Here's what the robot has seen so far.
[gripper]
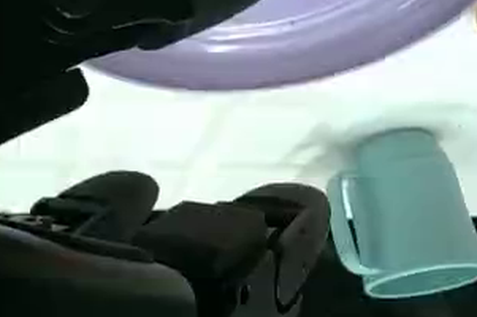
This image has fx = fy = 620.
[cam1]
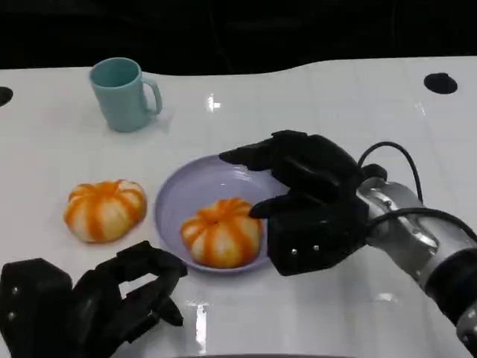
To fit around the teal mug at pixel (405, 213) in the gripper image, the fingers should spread 88 mm.
